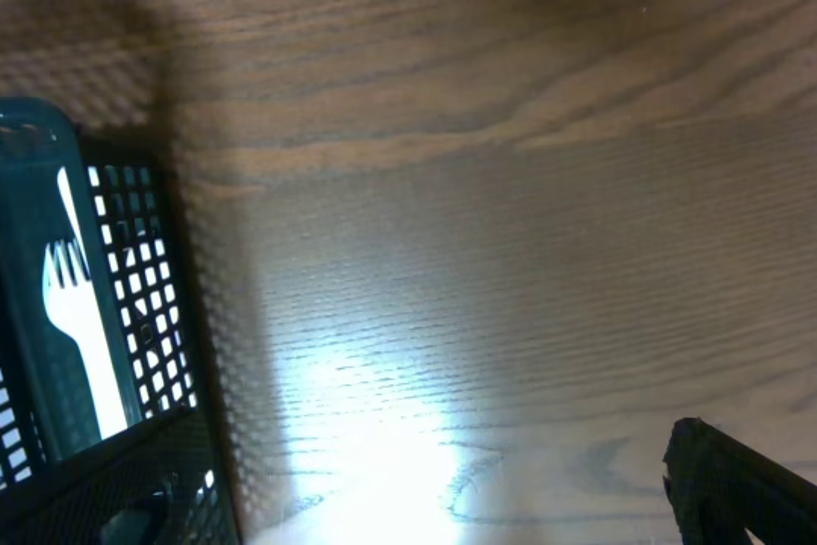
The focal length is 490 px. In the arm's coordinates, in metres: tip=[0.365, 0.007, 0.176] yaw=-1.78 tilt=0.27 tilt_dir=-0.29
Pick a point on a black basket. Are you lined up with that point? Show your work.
Black basket: at (29, 417)
Where the gripper would land: (427, 279)
Offset right in the picture ≈ -0.229 m
Offset up in the picture ≈ -0.079 m
Picture right, in the arm's axes = (cos(yaw), sin(yaw)) = (cos(-1.78), sin(-1.78)) = (-0.208, -0.978)
Picture up, in the arm's axes = (-sin(yaw), cos(yaw)) = (0.978, -0.208)
Move = offset right × picture right + offset up × picture up = -0.229 × (-0.208, -0.978) + (-0.079) × (0.978, -0.208) = (-0.030, 0.240) m
Goal = tip + move = (0.365, 0.007) + (-0.030, 0.240) = (0.335, 0.247) m
Distance to move = √((-0.030)² + 0.240²) = 0.242 m
Lined up (within 0.02 m)? 0.242 ≥ 0.02, so no
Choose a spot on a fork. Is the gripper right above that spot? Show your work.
Fork: at (65, 285)
Where the gripper would land: (427, 279)
Offset right in the picture ≈ -0.198 m
Offset up in the picture ≈ -0.001 m
Picture right, in the arm's axes = (cos(yaw), sin(yaw)) = (cos(-1.78), sin(-1.78)) = (-0.208, -0.978)
Picture up, in the arm's axes = (-sin(yaw), cos(yaw)) = (0.978, -0.208)
Move = offset right × picture right + offset up × picture up = -0.198 × (-0.208, -0.978) + (-0.001) × (0.978, -0.208) = (0.040, 0.194) m
Goal = tip + move = (0.365, 0.007) + (0.040, 0.194) = (0.405, 0.201) m
Distance to move = √(0.040² + 0.194²) = 0.198 m
Lined up (within 0.02 m)? 0.198 ≥ 0.02, so no
